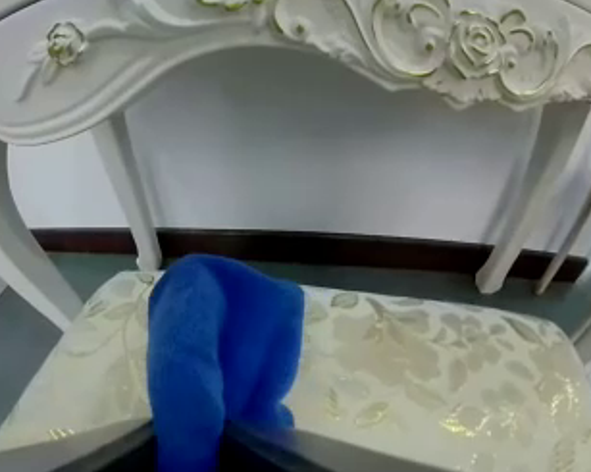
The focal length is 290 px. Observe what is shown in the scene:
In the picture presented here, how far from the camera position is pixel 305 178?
26.78 inches

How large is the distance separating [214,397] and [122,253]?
33.00 inches

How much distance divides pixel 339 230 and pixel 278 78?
38.6 centimetres

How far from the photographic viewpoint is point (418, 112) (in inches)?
23.76

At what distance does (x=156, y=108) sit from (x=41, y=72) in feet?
1.566

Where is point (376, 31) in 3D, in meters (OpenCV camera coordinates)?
(0.053, -0.116, 0.161)

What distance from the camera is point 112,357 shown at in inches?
4.53

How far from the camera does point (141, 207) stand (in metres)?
0.594

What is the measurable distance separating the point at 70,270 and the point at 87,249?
0.090m

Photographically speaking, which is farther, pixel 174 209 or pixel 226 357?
pixel 174 209

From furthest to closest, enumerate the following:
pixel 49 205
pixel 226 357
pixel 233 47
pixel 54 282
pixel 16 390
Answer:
pixel 49 205 > pixel 16 390 > pixel 54 282 > pixel 233 47 > pixel 226 357

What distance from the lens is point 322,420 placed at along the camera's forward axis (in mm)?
108

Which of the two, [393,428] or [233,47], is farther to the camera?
[233,47]

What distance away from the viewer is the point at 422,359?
13.8 centimetres

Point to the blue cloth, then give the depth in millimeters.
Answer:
(220, 341), 99 millimeters

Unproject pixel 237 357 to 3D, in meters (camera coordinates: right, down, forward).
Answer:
(-0.020, 0.046, 0.102)

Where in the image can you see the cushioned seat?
[474, 392]

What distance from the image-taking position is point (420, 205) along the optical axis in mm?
730

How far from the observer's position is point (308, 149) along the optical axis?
64.2 centimetres
